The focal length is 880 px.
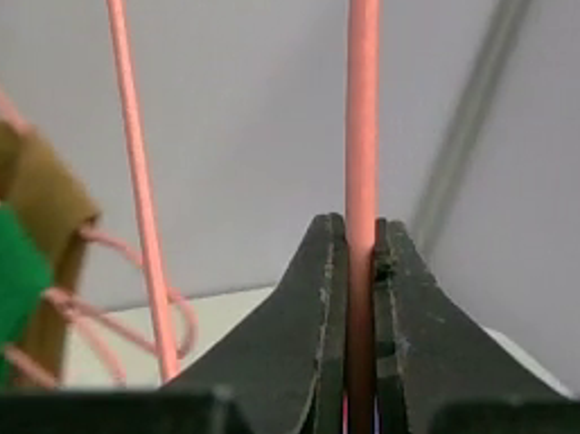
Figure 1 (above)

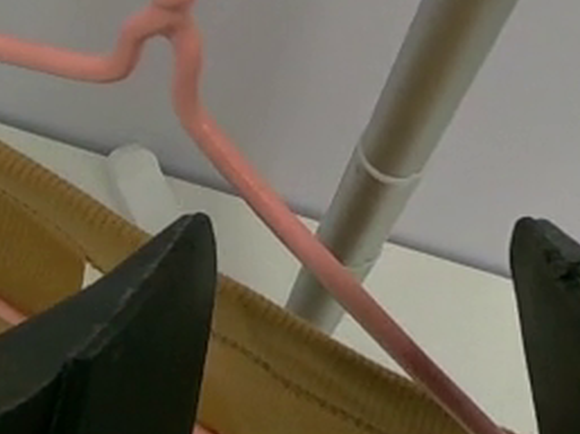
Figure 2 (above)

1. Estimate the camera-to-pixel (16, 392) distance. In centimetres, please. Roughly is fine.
8 cm
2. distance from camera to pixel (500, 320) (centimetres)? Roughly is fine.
60 cm
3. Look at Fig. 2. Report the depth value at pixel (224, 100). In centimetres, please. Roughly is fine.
51 cm
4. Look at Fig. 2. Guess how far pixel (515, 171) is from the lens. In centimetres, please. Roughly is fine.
50 cm
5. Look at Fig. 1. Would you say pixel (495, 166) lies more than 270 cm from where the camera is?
No
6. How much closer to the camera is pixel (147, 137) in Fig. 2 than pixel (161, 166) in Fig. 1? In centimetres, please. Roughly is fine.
34 cm
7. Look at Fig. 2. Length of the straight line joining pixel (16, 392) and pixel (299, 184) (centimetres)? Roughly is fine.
49 cm
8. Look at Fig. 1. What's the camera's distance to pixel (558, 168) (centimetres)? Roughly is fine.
103 cm
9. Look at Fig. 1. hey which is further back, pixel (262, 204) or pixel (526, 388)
Pixel (262, 204)
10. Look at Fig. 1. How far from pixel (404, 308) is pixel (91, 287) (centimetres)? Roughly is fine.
87 cm
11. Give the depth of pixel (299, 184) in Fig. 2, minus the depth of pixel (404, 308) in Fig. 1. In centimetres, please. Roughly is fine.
47 cm
